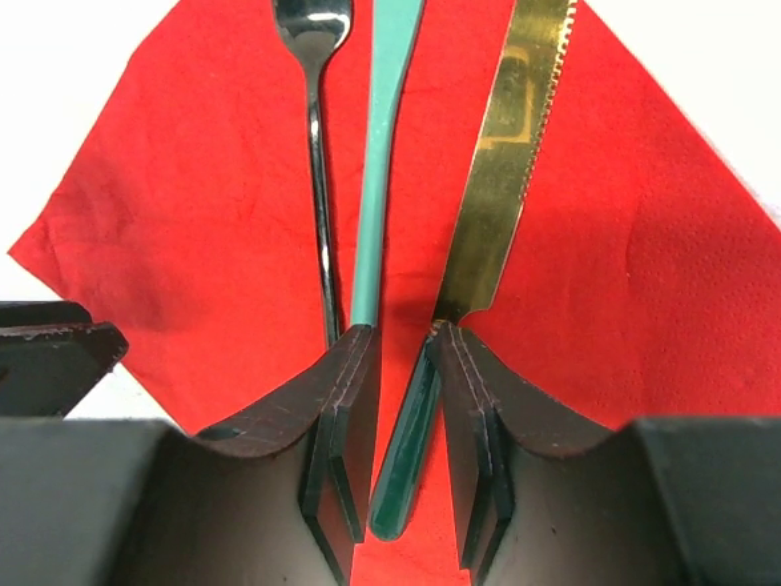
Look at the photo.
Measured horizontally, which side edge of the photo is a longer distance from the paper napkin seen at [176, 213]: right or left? right
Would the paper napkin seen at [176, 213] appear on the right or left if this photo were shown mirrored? right
